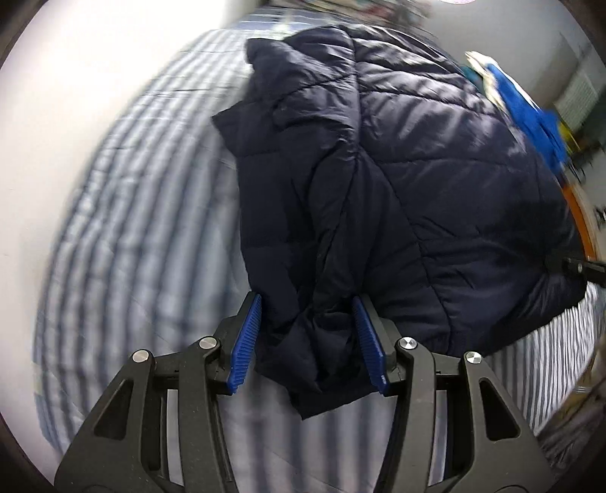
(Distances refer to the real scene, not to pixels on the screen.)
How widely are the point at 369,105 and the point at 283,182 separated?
0.067 metres

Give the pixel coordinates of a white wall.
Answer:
[68,113]

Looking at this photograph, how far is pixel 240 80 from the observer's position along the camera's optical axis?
225 millimetres

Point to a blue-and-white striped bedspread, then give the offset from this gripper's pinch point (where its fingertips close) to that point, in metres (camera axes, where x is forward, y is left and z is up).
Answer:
(133, 235), offset (-0.003, 0.115, 0.039)

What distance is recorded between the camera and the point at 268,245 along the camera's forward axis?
108mm

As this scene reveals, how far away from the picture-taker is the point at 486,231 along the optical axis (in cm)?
9.9

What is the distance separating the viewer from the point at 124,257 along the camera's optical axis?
0.121 m

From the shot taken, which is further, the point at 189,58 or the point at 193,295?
the point at 189,58

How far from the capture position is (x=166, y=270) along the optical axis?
0.122 m

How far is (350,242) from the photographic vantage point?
0.321 feet

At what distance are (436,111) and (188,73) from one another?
30.4 cm

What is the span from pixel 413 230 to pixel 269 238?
0.067 m

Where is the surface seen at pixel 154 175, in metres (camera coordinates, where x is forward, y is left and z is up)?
(0.151, 0.116, 0.052)

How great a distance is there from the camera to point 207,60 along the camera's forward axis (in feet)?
0.823

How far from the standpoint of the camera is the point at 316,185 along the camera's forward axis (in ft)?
0.322

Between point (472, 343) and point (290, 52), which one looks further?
point (290, 52)

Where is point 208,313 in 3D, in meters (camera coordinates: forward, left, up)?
(0.114, 0.051, -0.039)

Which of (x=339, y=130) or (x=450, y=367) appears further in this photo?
(x=339, y=130)

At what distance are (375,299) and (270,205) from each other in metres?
0.066

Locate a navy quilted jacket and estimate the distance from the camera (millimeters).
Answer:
[417,171], 101 millimeters
